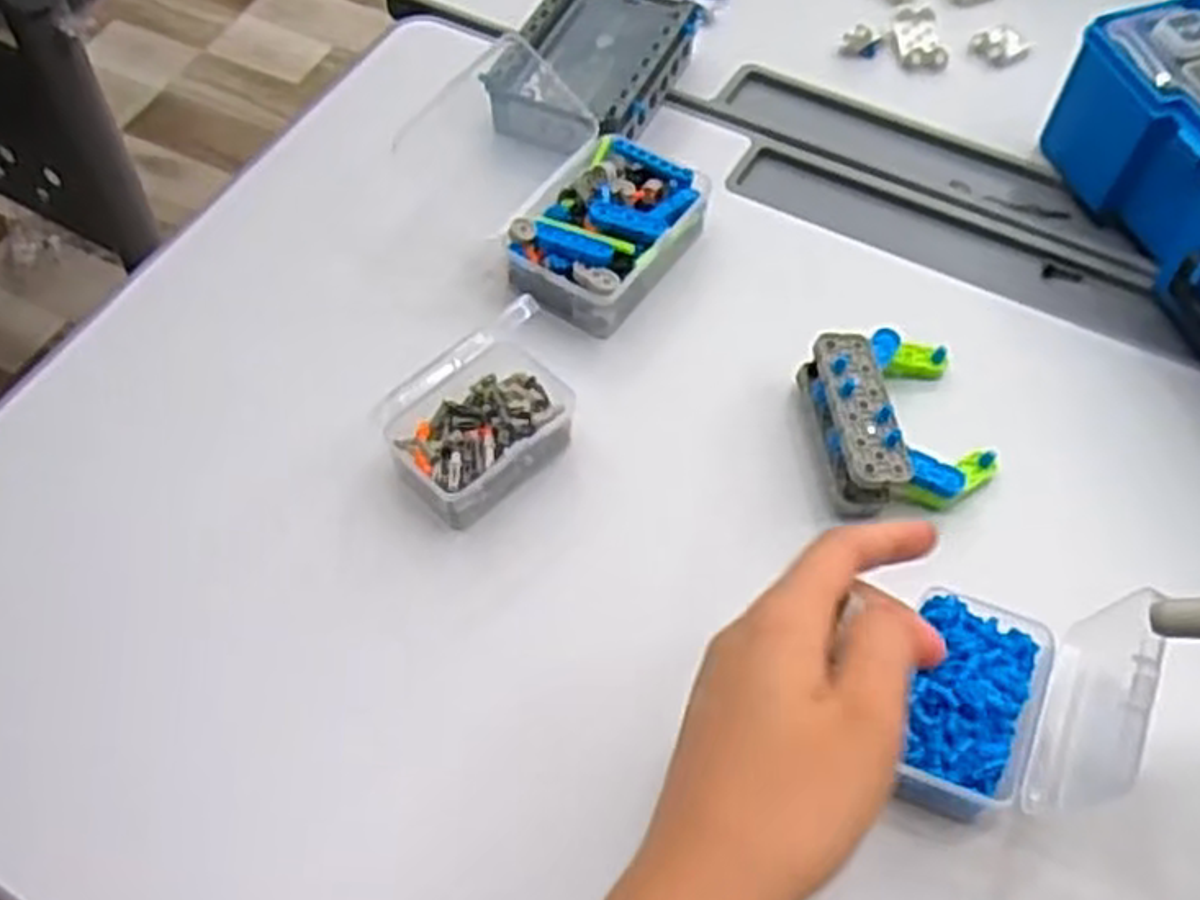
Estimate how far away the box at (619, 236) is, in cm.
51.9
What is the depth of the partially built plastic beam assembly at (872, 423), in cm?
46.5
